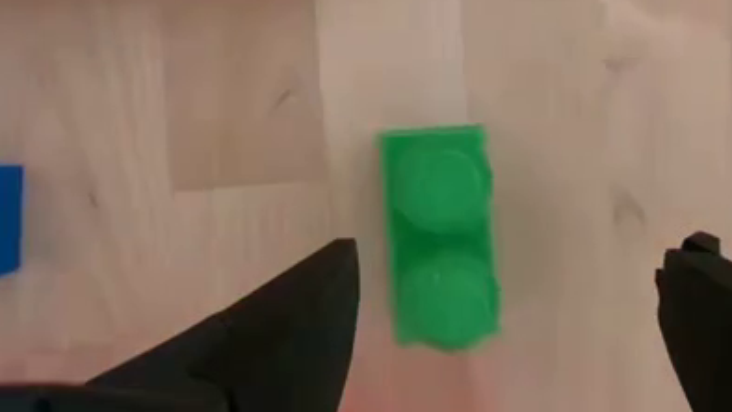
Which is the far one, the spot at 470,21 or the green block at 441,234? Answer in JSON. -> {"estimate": "spot at 470,21"}
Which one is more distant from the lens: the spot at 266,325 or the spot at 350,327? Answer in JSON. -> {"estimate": "spot at 350,327"}
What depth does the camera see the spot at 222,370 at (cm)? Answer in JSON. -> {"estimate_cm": 6.5}
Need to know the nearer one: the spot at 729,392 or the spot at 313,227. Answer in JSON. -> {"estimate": "spot at 729,392"}
